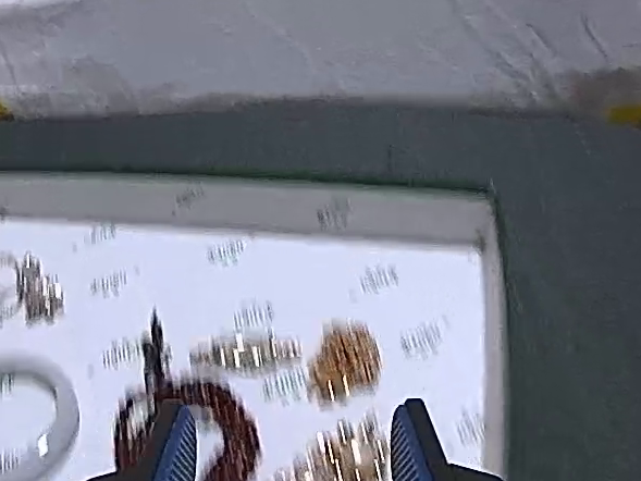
Teleop here, how wide is the gold charm near 345,365 so I can set the jaws? Reply in plain English.

Roughly 2.8 centimeters.

What depth does the camera see the gold charm near 345,365 at? Reply in plain English.

Maybe 26.3 centimeters.

